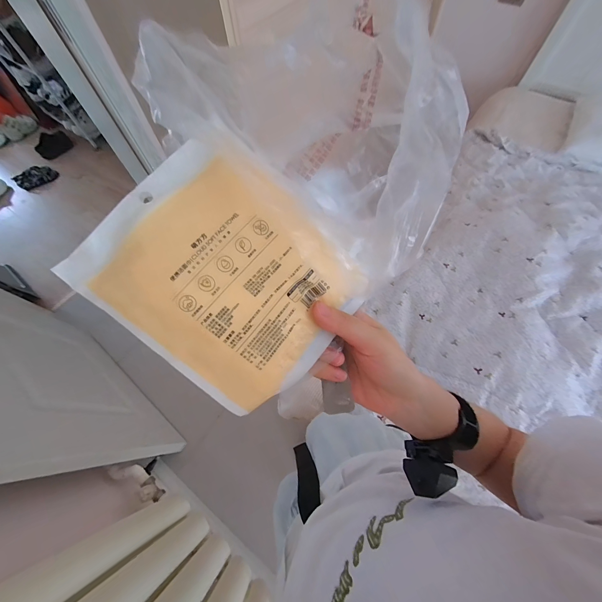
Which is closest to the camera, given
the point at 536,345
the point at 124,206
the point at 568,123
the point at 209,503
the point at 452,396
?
the point at 124,206

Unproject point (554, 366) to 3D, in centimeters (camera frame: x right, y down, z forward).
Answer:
(63.8, 16.6, 66.5)

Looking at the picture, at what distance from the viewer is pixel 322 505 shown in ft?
1.14

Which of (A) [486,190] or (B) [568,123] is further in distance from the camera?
(B) [568,123]

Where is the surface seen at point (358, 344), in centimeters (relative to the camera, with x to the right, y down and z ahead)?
(4.2, 3.2, 19.3)

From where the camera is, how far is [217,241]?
16.9 cm

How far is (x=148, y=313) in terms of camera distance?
0.537 ft

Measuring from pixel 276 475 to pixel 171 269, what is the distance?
1.25m

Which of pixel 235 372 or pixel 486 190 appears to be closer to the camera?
pixel 235 372

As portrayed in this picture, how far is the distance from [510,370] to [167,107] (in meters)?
0.84

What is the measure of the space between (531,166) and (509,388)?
108.7 cm

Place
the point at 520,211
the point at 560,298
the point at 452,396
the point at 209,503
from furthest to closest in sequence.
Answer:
the point at 209,503 → the point at 520,211 → the point at 560,298 → the point at 452,396

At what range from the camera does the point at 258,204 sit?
172mm

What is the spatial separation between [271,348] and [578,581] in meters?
0.21

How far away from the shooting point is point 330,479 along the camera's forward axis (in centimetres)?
38.3

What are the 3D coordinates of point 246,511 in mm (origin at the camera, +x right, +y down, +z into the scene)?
(-225, 873, 1094)

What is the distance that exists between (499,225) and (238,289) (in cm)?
104.4

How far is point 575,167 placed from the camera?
3.872ft

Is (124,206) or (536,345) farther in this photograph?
(536,345)

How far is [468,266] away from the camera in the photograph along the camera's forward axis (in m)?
0.86

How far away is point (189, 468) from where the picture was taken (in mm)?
1118

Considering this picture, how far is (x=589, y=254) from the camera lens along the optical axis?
845 millimetres

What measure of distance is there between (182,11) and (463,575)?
5.262ft
